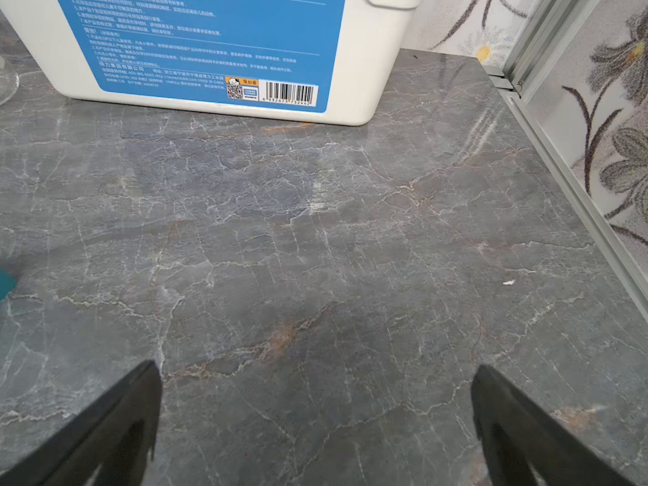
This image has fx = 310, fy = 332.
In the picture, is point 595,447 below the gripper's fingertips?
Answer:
yes
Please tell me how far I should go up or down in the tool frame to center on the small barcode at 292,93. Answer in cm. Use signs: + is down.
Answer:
-5
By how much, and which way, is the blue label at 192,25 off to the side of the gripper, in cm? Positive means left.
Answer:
8
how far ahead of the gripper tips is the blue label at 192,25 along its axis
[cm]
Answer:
17
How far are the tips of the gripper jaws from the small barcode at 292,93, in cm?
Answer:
21
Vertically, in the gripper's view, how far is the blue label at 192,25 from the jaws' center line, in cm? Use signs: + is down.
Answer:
-10
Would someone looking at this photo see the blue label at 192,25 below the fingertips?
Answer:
no
